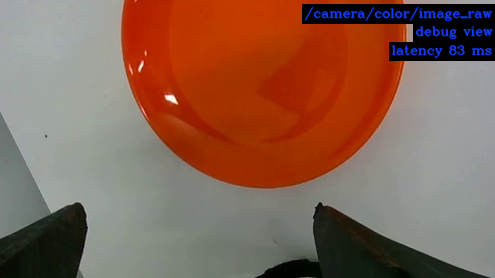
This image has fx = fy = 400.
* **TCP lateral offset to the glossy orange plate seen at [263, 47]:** right 0.03 metres
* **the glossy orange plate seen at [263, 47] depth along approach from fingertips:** 0.10 metres
